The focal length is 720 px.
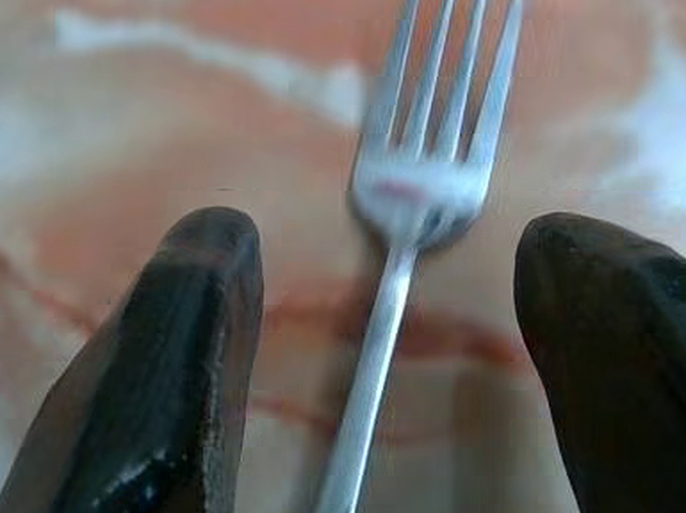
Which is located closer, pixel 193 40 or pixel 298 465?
pixel 298 465

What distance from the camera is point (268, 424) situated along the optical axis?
4.23 inches

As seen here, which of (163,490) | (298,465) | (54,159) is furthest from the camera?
(54,159)

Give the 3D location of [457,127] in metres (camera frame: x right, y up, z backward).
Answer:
(0.021, 0.024, -0.134)

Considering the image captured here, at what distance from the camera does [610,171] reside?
0.134 metres

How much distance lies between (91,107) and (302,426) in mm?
79

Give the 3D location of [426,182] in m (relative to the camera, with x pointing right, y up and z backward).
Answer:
(0.014, 0.013, -0.127)

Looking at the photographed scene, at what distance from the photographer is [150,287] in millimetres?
71

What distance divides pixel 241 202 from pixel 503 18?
6.6cm

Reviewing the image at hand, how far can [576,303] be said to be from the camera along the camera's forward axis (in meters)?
0.084

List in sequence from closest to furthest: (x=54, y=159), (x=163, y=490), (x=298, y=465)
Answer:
(x=163, y=490)
(x=298, y=465)
(x=54, y=159)

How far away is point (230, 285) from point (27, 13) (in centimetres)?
11.2

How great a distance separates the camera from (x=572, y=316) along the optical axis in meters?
0.084

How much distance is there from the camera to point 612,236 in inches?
3.41

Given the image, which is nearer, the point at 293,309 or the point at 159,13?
the point at 293,309

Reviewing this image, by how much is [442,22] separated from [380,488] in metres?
0.093

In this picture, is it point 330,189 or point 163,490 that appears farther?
point 330,189

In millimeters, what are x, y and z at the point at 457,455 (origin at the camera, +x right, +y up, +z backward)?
(16, -29, -105)

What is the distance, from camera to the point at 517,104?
0.139 m

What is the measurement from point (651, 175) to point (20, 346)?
4.48 inches

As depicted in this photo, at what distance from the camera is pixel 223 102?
0.142 m

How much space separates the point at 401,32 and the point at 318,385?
0.076m

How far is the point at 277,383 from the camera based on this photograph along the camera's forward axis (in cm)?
11.1
